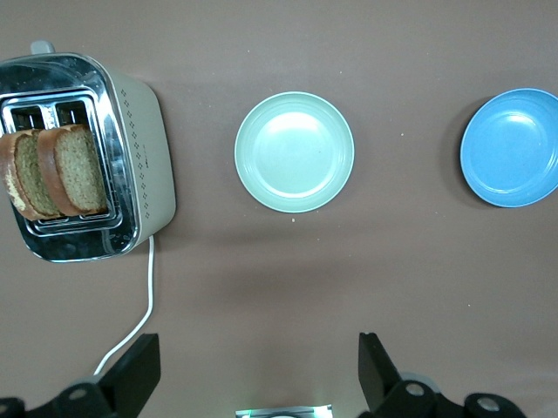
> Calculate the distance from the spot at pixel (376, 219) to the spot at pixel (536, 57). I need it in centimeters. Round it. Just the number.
37
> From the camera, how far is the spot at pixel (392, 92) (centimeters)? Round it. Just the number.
57
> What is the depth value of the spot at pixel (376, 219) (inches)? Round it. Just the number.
24
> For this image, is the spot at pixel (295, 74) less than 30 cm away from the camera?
No
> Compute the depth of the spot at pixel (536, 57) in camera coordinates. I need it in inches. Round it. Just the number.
22
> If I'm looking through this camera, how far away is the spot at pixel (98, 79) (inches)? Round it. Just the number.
15
